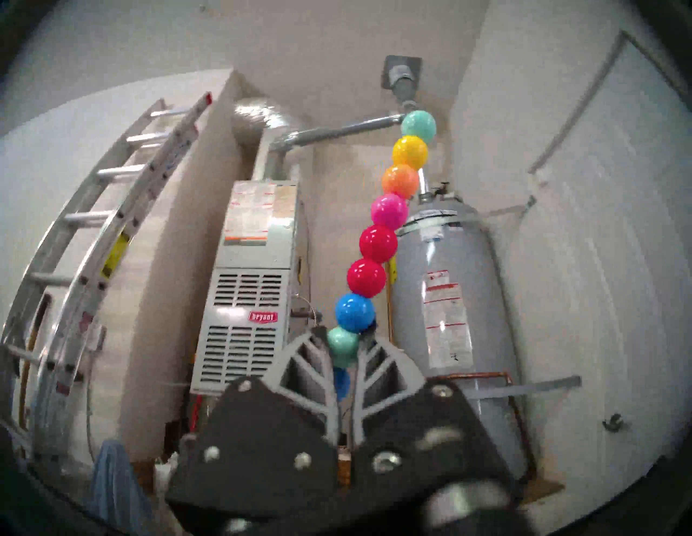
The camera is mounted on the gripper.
Tell me how far into the scene pixel [127, 435] sits, measured from the camera. (in centimetres)
83.6
Need depth of pixel [509, 108] from the camera. (in centimetres)
137.1
distance from camera to pixel [288, 445], in centimetres?
6.2
In this image, is pixel [530, 97] over 50 centimetres away from the camera?
yes
